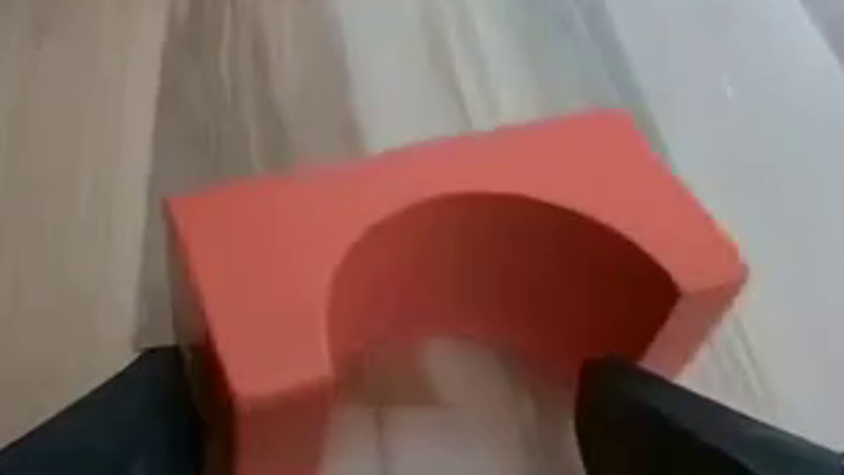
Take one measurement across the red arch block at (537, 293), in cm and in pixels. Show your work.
Real size ≈ 6.2 cm
Endpoints: (204, 363), (734, 252)
Apparent size = √((734 − 204)² + (363 − 252)²) = 541 px
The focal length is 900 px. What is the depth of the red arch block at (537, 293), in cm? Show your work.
Depth = focal length × real size ÷ apparent size = 900 × 6.2 ÷ 541 = 10.3 cm
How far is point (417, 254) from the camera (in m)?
0.111
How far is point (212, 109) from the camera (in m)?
0.158
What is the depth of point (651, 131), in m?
0.162
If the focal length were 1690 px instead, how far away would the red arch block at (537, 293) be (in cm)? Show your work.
Depth = focal length × real size ÷ apparent size = 1690 × 6.2 ÷ 541 = 19.4 cm
